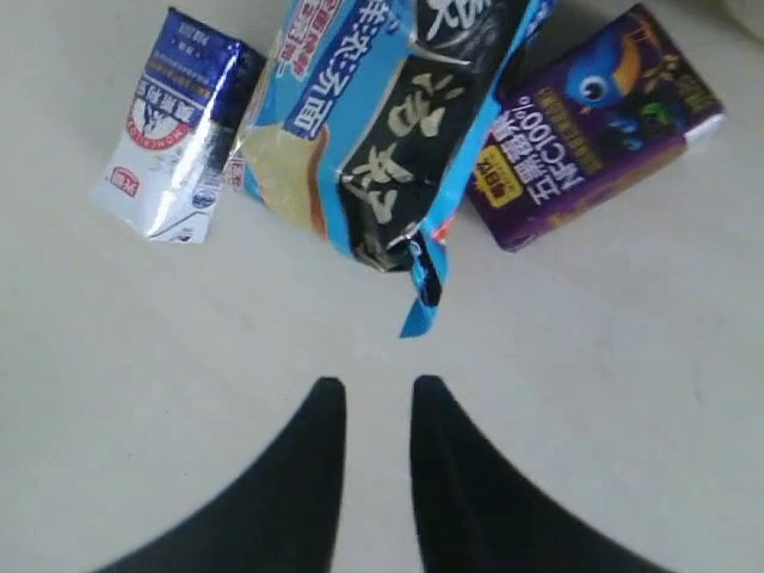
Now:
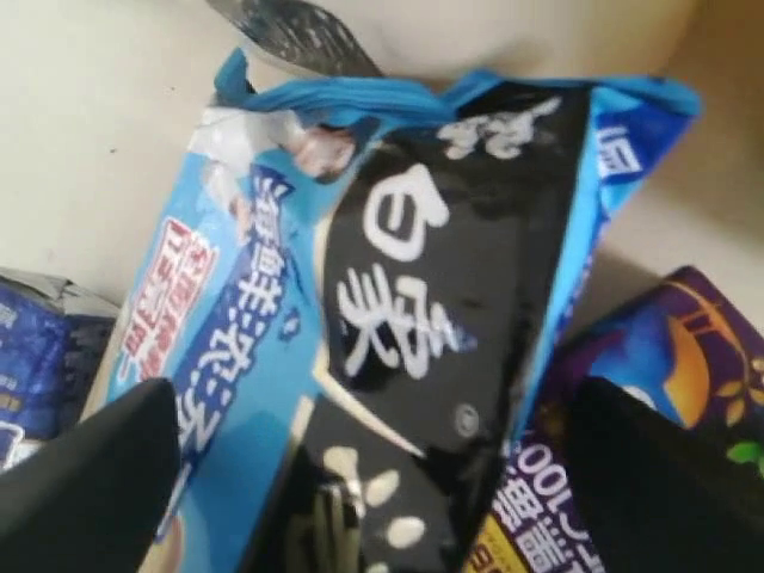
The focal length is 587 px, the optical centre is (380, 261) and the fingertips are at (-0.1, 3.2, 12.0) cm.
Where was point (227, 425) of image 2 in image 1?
[353, 80]
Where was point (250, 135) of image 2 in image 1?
out of view
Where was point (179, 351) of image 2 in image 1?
[321, 51]
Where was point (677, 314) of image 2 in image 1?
[628, 30]
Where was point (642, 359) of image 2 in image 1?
[603, 61]
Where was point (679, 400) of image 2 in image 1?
[620, 81]
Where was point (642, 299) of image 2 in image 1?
[609, 23]
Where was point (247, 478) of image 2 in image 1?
[367, 100]
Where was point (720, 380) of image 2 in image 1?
[645, 68]
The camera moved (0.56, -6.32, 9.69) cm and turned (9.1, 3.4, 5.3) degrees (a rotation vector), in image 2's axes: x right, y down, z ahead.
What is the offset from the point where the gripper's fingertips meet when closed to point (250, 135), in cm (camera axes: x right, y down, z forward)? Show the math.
In image 1: out of view, so can't triangulate
Depth by eye ≈ 11.9 cm
Right of the camera = (x − centre x) × depth / focal length = (250 − 380) × 11.9 / 587 = -2.6 cm
Down from the camera = (y − centre y) × depth / focal length = (135 − 261) × 11.9 / 587 = -2.6 cm
From the fingertips = (right, down, depth) − fingertips = (-2.6, -2.6, 11.9) − (-0.1, 3.2, 12.0) = (-2.5, -5.8, -0.1) cm
Is that point where the fingertips would close? no
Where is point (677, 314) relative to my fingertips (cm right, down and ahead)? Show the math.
In image 1: (628, 30)
Lens distortion: small
Without the rotation = (628, 30) rotated by (-9.1, -3.4, -5.3) degrees = (560, 117)
Parallax in y = 117 − 314 = -197 px
Pixels from centre = 117 − 261 = -144 px
Depth = (focal length × move down − pixels from centre × move ahead) / parallax = (587 × (-6.32) − (-144) × 9.69) / (-197) = (-3709.84 − (-1395.36)) / (-197) = -2314.48 / (-197) = 11.7 cm
Right of the camera = (x − centre x) × depth / focal length = (677 − 380) × 11.7 / 587 = 5.9 cm
Down from the camera = (y − centre y) × depth / focal length = (314 − 261) × 11.7 / 587 = 1.1 cm
From the fingertips = (right, down, depth) − fingertips = (5.9, 1.1, 11.7) − (-0.1, 3.2, 12.0) = (6.0, -2.1, -0.3) cm
Is that point where the fingertips would close? no
